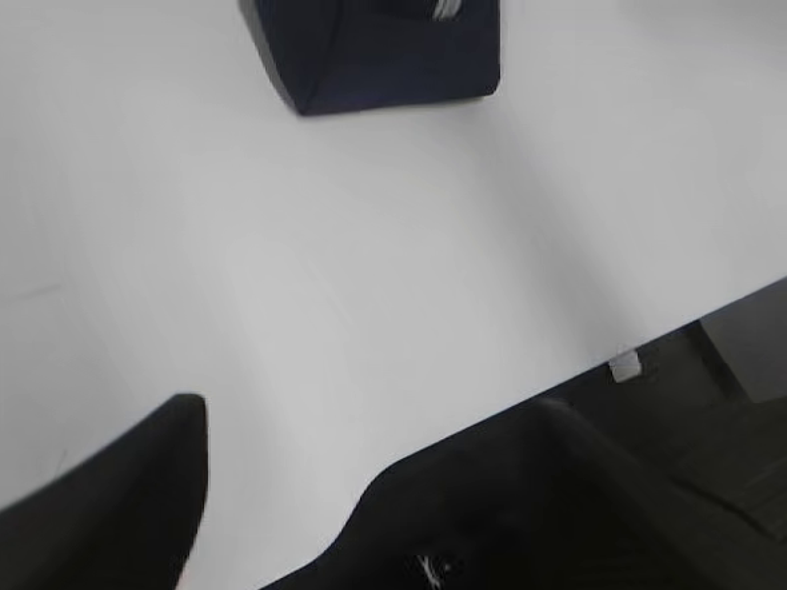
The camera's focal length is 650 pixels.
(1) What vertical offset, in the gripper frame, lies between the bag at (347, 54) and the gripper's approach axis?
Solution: Relative to where the jaws point in the wrist view, the bag is 6.8 cm up.
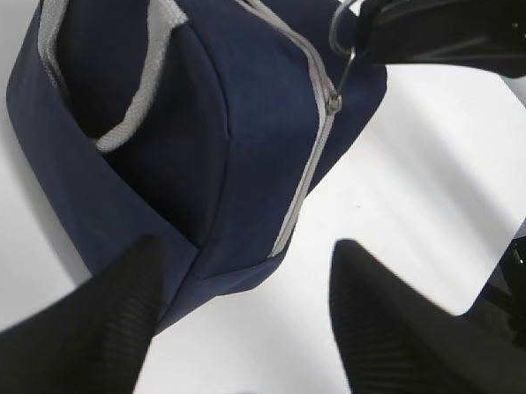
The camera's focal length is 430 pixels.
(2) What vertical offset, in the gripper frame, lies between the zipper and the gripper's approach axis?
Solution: Relative to where the jaws point in the wrist view, the zipper is 3.2 cm up.
